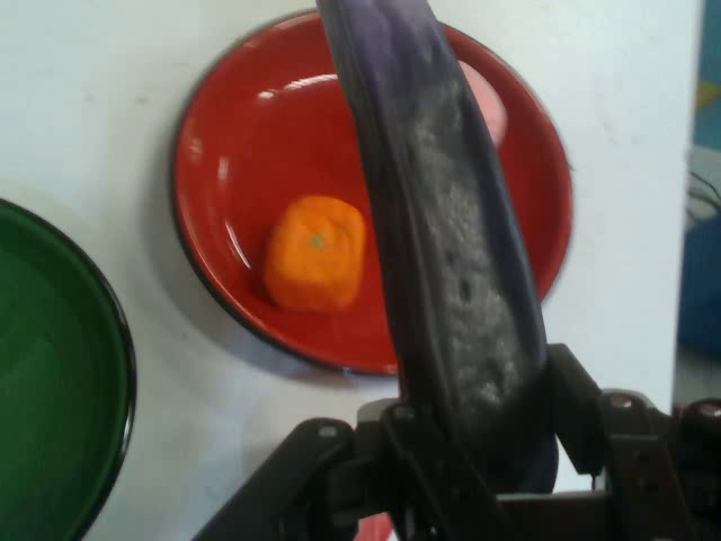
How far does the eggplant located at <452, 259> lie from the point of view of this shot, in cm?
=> approx. 16.5 cm
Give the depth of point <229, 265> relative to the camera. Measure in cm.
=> approx. 38.7 cm
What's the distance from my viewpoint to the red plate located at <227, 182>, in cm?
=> approx. 40.9 cm
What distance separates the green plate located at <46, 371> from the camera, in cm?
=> approx. 36.0 cm
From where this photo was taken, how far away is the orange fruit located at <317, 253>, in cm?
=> approx. 36.1 cm
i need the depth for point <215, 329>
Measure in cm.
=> approx. 38.7 cm
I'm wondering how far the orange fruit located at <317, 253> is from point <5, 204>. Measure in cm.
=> approx. 16.4 cm
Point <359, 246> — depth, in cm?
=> approx. 36.8 cm
